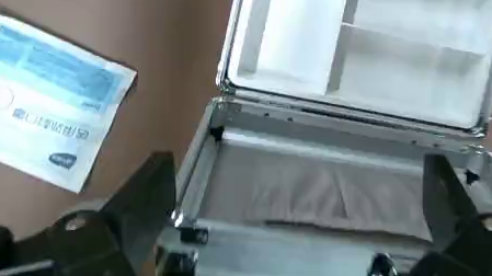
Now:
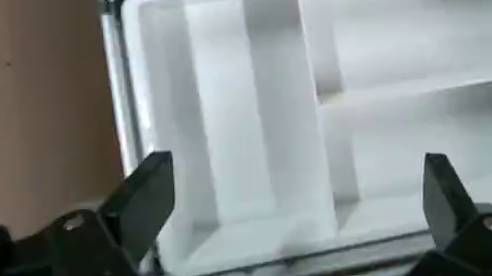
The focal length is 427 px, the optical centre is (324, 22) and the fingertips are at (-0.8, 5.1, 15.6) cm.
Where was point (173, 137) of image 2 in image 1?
[254, 13]
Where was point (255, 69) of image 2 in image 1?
out of view
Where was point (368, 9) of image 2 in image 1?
out of view
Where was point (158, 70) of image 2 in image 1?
out of view
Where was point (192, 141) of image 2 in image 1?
[261, 19]
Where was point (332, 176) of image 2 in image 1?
[332, 67]
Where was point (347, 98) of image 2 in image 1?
[356, 25]
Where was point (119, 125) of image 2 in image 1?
out of view
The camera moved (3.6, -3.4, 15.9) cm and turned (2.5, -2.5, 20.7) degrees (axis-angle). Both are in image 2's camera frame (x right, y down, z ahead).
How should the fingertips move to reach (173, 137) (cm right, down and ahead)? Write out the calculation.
Same point in image 1: (254, 13)
Lens distortion: small
Corrected for the turn = (254, 13) rotated by (-2.5, 2.5, -20.7) degrees = (277, 53)
Parallax in x = 277 - 173 = 104 px
Pixels from centre = 277 - 324 = -47 px
Depth = (focal length × move right - pixels from centre × move ahead) / parallax = (427 × 3.6 - (-47) × 15.9) / 104 = (1537.2 - (-747.3)) / 104 = 2284.5 / 104 = 22.0 cm
Right of the camera = (x - centre x) × depth / focal length = (173 - 324) × 22.0 / 427 = -7.8 cm
Down from the camera = (y - centre y) × depth / focal length = (137 - 22) × 22.0 / 427 = 5.9 cm
Offset = (right, down, depth) - fingertips = (-7.8, 5.9, 22.0) - (-0.8, 5.1, 15.6) = (-7.0, 0.8, 6.4) cm
Between the fingers? no
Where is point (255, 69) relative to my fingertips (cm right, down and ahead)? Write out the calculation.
Same point in image 1: out of view, so can't triangulate
Depth by eye ≈ 24.1 cm
Right of the camera = (x - centre x) × depth / focal length = (255 - 324) × 24.1 / 427 = -3.9 cm
Down from the camera = (y - centre y) × depth / focal length = (69 - 22) × 24.1 / 427 = 2.7 cm
Offset = (right, down, depth) - fingertips = (-3.9, 2.7, 24.1) - (-0.8, 5.1, 15.6) = (-3.1, -2.4, 8.5) cm
Between the fingers? no
